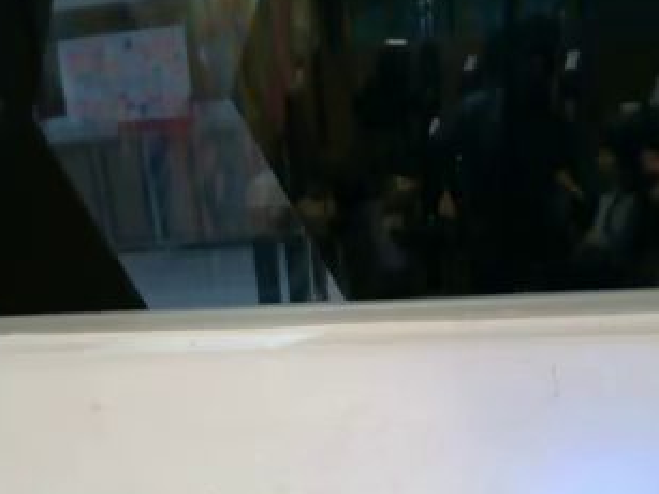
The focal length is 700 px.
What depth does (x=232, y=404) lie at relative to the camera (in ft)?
2.30

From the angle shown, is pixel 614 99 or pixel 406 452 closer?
pixel 614 99

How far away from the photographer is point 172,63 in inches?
26.18

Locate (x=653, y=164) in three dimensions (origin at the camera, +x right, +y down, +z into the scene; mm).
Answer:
(282, -71, 647)

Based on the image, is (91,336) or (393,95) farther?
(91,336)

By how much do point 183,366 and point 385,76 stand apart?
1.117ft

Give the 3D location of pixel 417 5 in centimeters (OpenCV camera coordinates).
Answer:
(7.4, -20.8, 63.3)

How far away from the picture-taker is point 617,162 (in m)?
0.65

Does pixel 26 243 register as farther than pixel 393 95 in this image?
Yes

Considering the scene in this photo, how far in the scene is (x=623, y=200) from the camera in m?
0.66

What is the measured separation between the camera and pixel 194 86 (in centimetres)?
66.8

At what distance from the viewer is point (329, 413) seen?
2.270ft

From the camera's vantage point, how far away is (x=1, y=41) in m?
0.68

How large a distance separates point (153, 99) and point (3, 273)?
26.1 centimetres

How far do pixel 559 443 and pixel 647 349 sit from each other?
12.0cm

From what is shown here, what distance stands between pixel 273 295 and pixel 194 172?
146 millimetres

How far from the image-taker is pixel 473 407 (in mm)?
676

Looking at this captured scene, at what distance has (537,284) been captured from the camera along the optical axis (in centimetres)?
68.3

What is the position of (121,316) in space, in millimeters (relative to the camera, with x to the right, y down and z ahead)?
(-221, 74, 720)

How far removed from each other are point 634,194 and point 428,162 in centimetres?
18.3

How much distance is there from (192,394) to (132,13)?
0.38m
